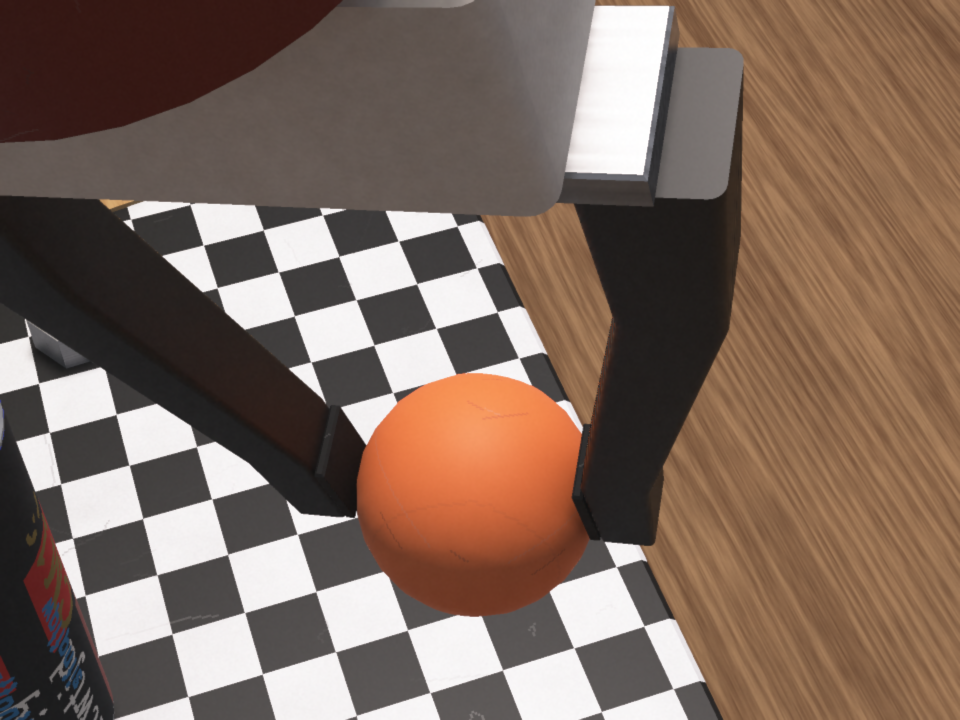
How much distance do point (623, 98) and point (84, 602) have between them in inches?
13.70

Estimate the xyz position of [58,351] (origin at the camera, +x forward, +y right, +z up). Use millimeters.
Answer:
(540, -134, 3)

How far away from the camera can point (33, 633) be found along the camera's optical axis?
1.299 ft

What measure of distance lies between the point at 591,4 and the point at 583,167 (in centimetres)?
1.9

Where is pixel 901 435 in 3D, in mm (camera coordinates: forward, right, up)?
(1287, 320, -57)

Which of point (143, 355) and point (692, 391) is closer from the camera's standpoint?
point (692, 391)

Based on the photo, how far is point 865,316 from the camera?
136.6 centimetres

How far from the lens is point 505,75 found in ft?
0.505

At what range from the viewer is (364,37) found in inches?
5.92

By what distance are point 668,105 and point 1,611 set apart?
0.819 feet

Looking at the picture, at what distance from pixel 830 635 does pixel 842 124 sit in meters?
0.531

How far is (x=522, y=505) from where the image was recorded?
28.0 cm

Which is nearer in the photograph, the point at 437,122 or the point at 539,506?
the point at 437,122

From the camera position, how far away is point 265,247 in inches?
22.75

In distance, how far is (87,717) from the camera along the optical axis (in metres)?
0.436

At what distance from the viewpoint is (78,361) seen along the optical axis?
0.544m

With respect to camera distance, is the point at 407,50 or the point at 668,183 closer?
the point at 407,50
